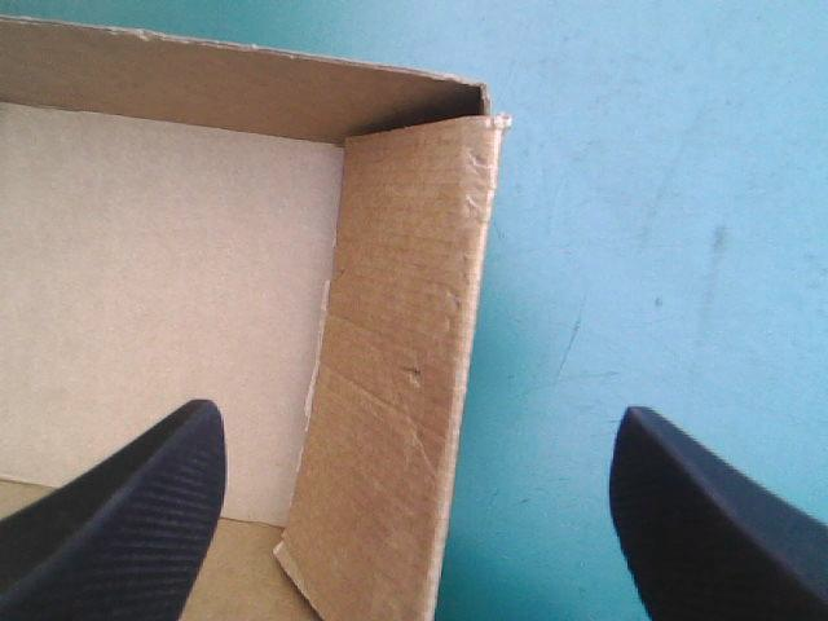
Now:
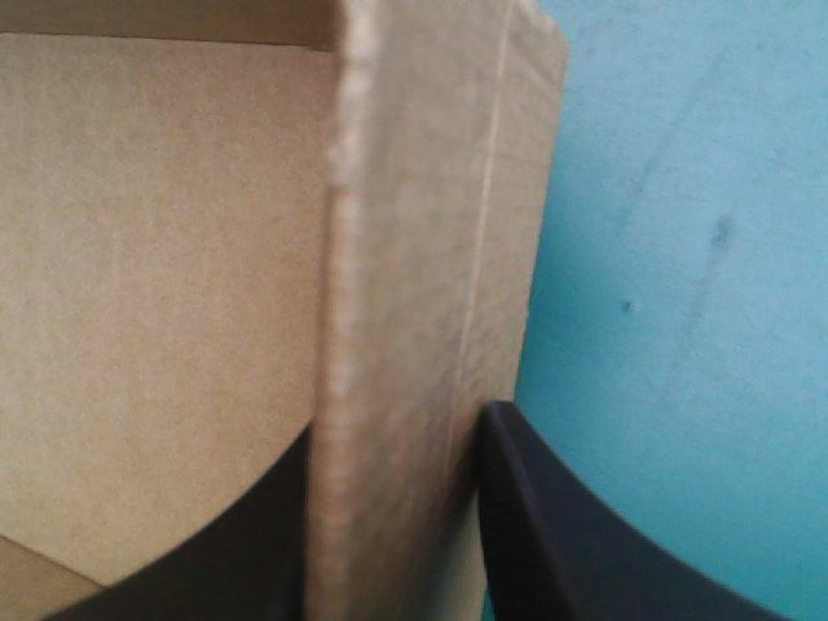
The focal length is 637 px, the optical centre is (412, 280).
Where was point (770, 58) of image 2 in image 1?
[736, 110]
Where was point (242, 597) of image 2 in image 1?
on the gripper
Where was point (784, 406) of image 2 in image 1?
[783, 365]
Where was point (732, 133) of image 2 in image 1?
[717, 165]
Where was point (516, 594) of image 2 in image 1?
on the gripper
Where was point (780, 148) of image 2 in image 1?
[752, 173]
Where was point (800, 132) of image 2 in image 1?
[764, 161]
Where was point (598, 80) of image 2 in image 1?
[614, 134]
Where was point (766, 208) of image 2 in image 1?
[748, 218]
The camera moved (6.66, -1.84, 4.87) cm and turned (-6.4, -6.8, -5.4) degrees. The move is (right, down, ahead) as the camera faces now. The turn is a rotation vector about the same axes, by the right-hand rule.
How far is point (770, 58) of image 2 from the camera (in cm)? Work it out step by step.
Same point in image 1: (736, 110)
Lens distortion: small
Corrected for the turn = (736, 110) rotated by (6.4, 6.8, 5.4) degrees = (872, 54)
Parallax in x = 872 - 770 = 102 px
Pixels from centre = 872 - 412 = 460 px
Depth = (focal length × move right - pixels from centre × move ahead) / parallax = (637 × 6.66 - 460 × 4.87) / 102 = (4242.42 - 2240.2) / 102 = 2002.22 / 102 = 19.6 cm
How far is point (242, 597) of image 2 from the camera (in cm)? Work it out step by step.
Same point in image 1: it moves with the camera, so can't triangulate
Depth ≈ 6.2 cm
